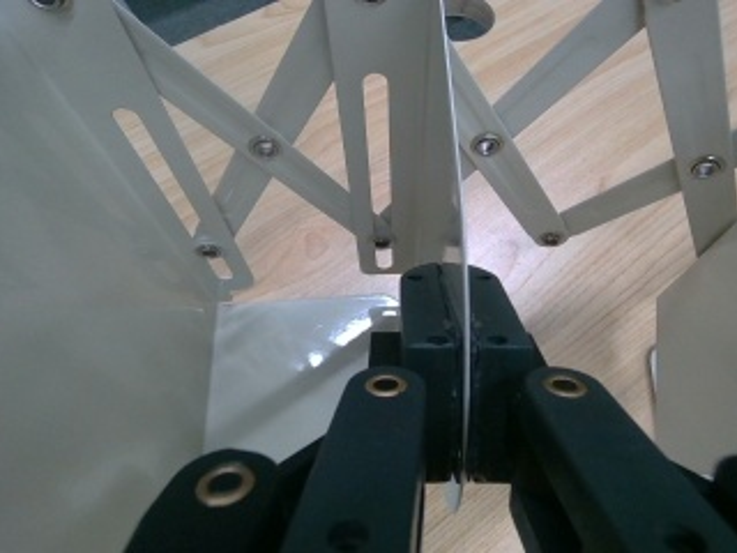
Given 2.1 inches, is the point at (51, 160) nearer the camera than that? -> no
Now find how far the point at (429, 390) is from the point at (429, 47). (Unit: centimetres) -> Looks like 6.1 centimetres.
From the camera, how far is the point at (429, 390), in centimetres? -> Its depth is about 7.9 centimetres.
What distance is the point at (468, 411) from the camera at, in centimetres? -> 7.9 centimetres from the camera.
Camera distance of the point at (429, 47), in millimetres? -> Around 91 millimetres.
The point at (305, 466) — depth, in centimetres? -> I'd say 6.7 centimetres.
